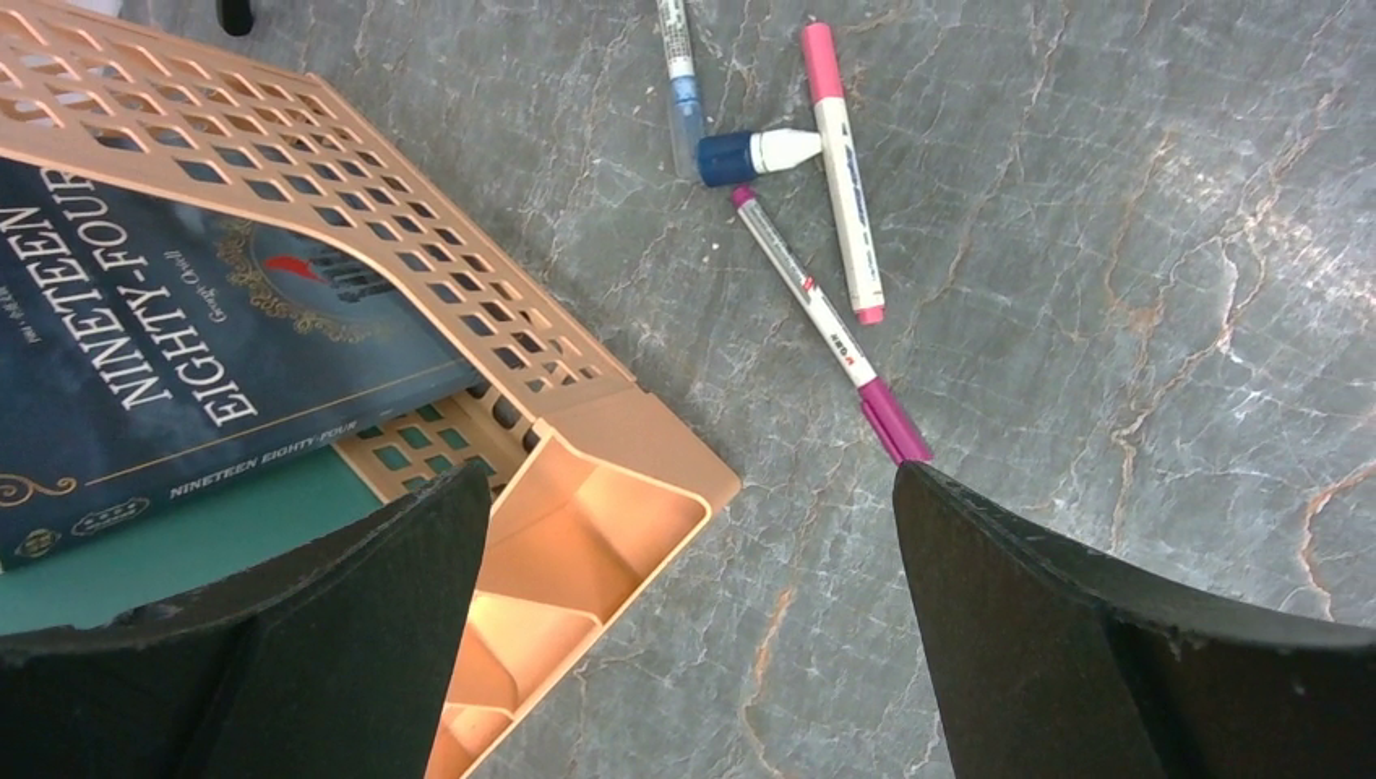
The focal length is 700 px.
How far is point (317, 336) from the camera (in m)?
0.279
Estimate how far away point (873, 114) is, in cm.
28.6
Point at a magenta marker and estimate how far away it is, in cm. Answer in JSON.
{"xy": [881, 406], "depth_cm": 29.2}
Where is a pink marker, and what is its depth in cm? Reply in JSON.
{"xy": [818, 47], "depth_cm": 28.1}
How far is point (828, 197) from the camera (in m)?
0.298
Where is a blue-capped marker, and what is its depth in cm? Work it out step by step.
Position in the image: (737, 154)
Edges: (697, 163), (821, 147)
Span in pixels = √((821 − 697)² + (163 − 147)²) = 125 px
Actual span ≈ 5.2 cm
Depth = focal length × actual span ÷ span in pixels = 700 × 5.2 ÷ 125 = 29.1 cm
